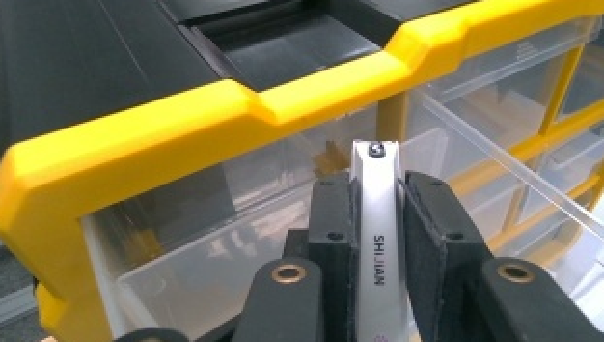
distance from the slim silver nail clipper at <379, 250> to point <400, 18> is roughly 4 in
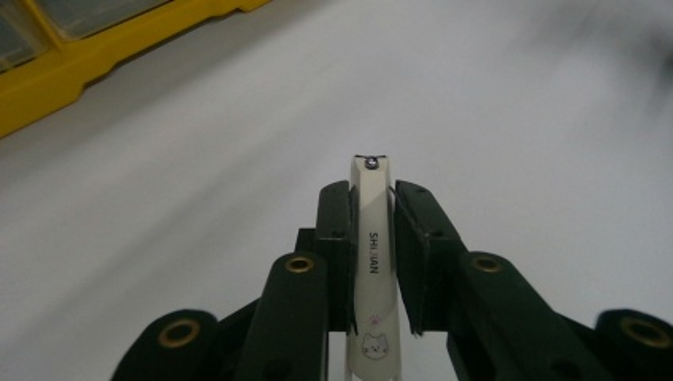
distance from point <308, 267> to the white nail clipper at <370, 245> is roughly 1 in
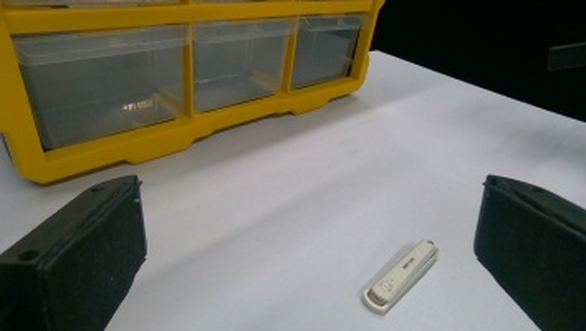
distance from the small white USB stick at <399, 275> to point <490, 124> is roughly 13 in
